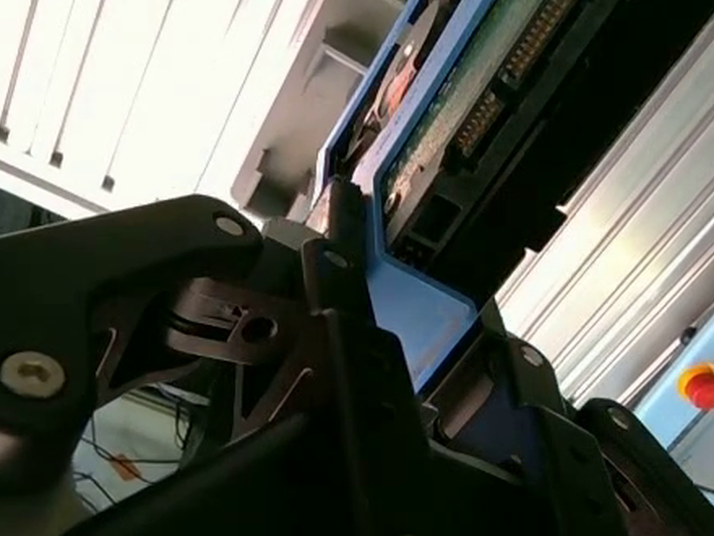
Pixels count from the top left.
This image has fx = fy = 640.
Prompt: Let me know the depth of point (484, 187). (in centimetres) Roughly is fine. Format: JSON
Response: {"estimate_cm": 13}

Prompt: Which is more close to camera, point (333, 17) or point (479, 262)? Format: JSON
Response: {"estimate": "point (479, 262)"}

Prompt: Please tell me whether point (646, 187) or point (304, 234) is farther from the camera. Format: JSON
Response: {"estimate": "point (646, 187)"}

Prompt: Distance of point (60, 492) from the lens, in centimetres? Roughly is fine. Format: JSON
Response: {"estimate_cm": 7}

